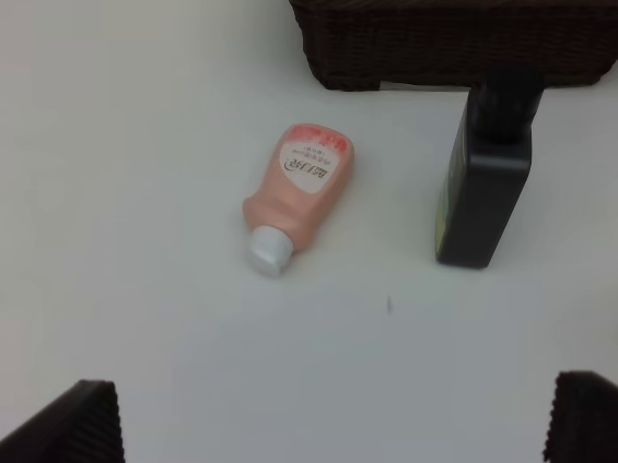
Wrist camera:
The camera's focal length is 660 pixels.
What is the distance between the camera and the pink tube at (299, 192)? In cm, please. 42.8 cm
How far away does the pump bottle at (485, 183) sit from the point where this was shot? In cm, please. 35.5 cm
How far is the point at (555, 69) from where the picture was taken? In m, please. 0.514 m
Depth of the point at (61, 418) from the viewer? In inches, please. 4.0 in
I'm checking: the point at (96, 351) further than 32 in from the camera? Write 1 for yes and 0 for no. 0
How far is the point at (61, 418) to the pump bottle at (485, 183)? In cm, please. 29.0 cm
